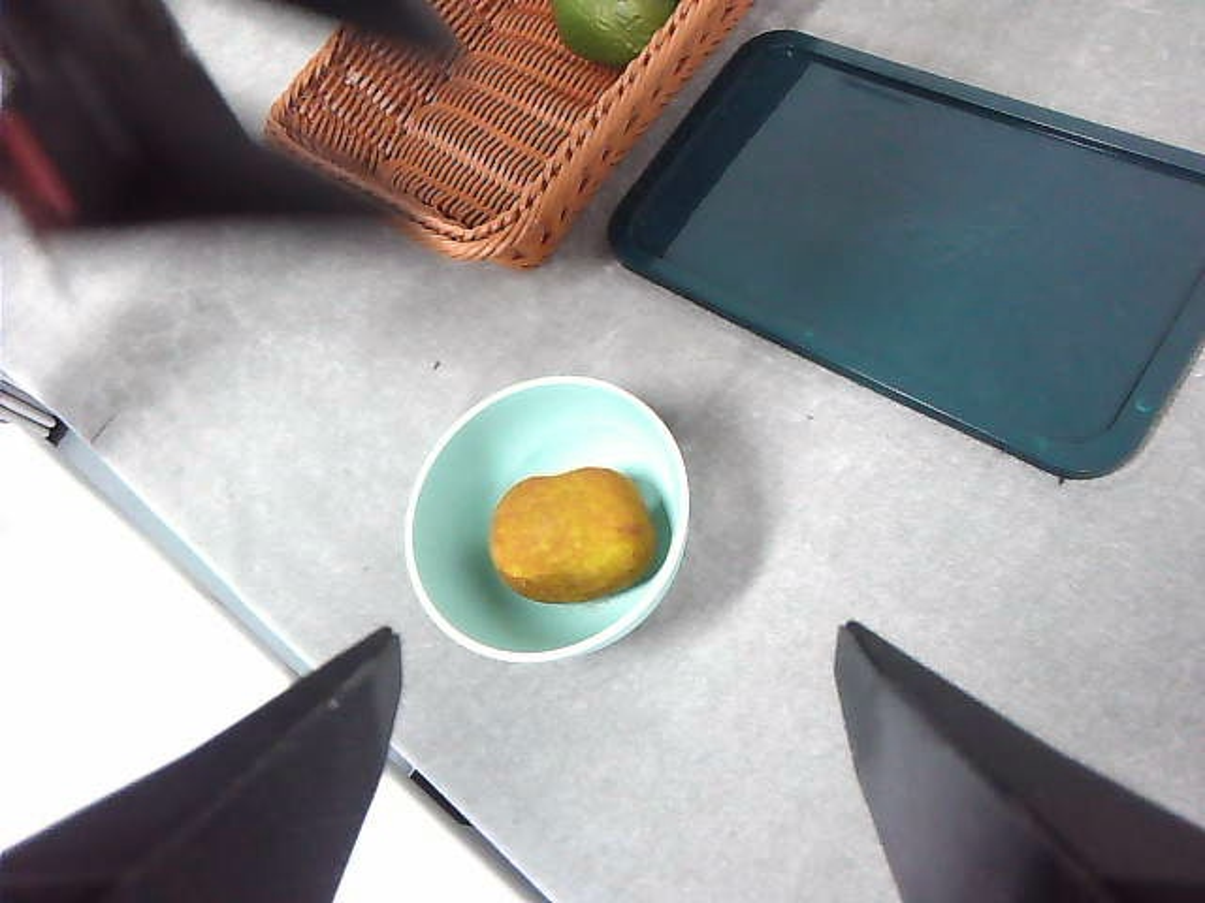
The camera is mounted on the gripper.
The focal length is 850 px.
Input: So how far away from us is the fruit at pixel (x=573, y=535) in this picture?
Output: Approximately 34.5 centimetres.
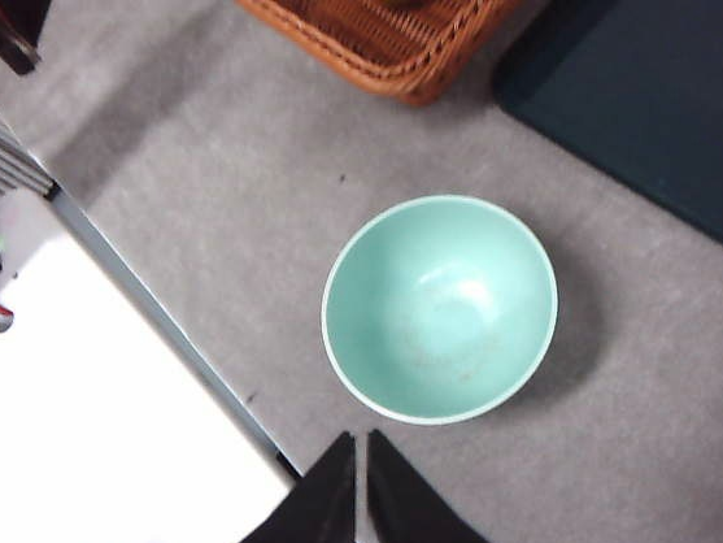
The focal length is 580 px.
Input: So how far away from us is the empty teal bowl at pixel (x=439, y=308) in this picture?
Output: Approximately 35.2 centimetres.
